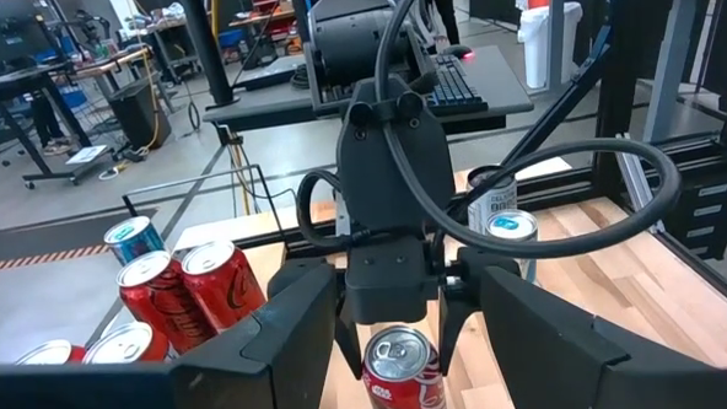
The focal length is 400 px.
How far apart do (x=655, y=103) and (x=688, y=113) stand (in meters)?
0.66

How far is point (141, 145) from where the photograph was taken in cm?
411.2

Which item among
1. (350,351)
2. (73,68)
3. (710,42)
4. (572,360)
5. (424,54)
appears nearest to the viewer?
(572,360)

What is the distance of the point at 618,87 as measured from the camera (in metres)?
0.54

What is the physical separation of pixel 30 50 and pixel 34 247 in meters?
1.75

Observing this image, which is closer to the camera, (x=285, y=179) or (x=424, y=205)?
(x=424, y=205)

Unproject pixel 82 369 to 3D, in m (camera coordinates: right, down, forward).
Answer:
(-0.025, 0.015, 0.035)

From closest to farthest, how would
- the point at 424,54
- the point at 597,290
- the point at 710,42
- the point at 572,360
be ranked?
1. the point at 572,360
2. the point at 424,54
3. the point at 597,290
4. the point at 710,42

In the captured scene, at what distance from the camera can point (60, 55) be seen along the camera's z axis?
349.5 centimetres

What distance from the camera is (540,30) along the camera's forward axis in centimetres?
314.8

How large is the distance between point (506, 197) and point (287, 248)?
14.06 inches

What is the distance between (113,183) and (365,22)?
12.845 feet

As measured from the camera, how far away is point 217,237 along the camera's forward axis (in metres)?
0.77

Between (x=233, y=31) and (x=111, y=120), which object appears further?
(x=233, y=31)

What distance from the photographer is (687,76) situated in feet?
8.47

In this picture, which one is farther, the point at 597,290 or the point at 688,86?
the point at 688,86

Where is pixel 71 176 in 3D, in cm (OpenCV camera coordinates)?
(-266.6, -25.7, 367.8)

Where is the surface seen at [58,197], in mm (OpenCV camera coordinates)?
(-2629, -62, 3463)

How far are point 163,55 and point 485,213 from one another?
221.18 inches

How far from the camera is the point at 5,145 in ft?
15.79

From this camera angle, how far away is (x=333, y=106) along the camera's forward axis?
0.826 ft

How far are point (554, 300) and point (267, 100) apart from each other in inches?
39.91

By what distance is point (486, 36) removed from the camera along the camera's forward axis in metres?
4.56
